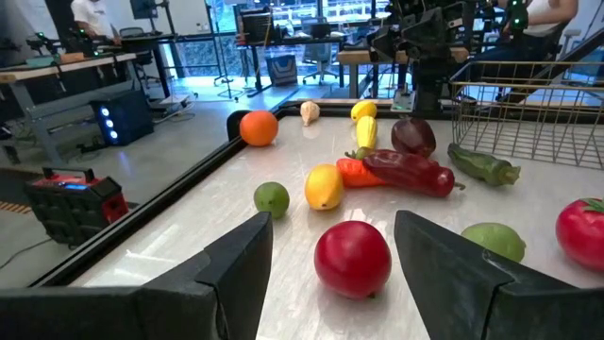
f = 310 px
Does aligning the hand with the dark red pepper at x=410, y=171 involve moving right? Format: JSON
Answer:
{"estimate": true}
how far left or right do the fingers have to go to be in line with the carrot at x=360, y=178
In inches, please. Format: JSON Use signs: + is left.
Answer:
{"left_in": -2.7}
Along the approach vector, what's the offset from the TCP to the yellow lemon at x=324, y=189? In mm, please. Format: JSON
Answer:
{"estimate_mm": 259}
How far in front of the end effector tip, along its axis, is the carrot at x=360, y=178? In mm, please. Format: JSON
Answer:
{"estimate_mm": 313}
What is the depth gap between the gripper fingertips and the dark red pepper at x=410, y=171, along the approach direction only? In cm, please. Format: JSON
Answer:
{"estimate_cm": 28.8}
